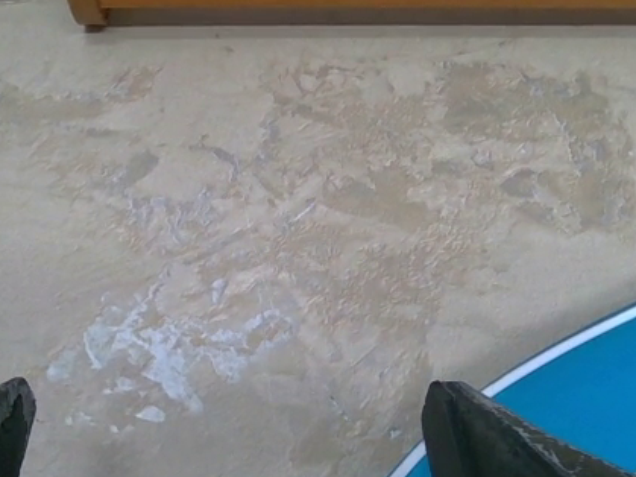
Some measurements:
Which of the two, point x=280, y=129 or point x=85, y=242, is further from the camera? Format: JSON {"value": "point x=280, y=129"}
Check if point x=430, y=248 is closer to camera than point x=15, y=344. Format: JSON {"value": false}
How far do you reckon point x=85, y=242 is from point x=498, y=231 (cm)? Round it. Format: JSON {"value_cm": 14}
